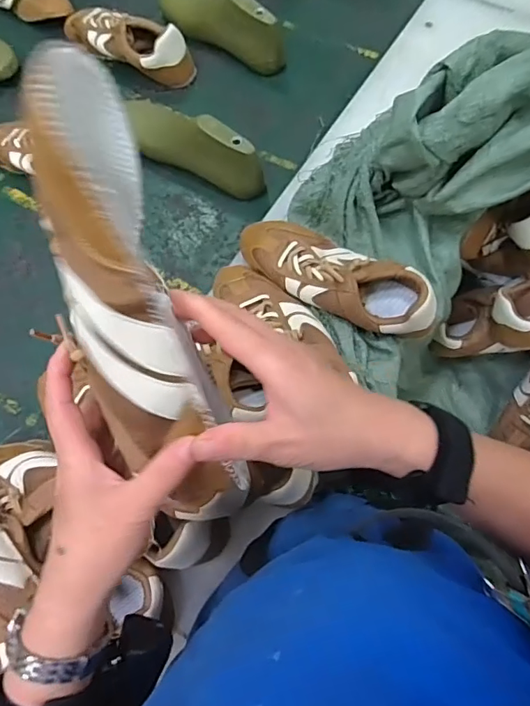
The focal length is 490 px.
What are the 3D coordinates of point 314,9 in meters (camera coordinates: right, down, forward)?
(0.091, -0.625, 0.898)

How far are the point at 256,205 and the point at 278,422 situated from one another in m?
0.547

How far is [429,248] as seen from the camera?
0.634 m

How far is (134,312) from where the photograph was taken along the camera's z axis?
242 millimetres

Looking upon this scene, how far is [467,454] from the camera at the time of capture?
0.282 m

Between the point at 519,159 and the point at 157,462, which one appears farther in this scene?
the point at 519,159

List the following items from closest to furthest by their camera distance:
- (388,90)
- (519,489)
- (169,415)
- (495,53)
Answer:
(169,415), (519,489), (495,53), (388,90)

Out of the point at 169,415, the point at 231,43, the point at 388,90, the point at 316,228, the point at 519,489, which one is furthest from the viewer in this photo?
the point at 231,43

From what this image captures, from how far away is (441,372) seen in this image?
0.863 m

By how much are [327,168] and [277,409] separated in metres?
0.450

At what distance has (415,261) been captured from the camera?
64.4 cm

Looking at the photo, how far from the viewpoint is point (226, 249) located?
2.373 feet

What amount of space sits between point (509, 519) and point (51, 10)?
1045mm

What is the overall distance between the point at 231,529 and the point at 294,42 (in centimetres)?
81.8

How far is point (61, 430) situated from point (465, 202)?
52.0 centimetres

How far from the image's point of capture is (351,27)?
0.869 metres

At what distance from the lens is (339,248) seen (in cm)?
64.0

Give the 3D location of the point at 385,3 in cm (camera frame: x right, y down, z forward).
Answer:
(21.6, -62.7, 88.6)

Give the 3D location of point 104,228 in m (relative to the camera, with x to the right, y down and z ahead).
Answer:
(-0.073, -0.057, 0.226)

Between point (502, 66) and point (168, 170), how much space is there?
18.32 inches

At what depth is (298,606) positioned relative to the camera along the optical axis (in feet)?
0.829

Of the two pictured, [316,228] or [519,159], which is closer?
[519,159]

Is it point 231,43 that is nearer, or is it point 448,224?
point 448,224
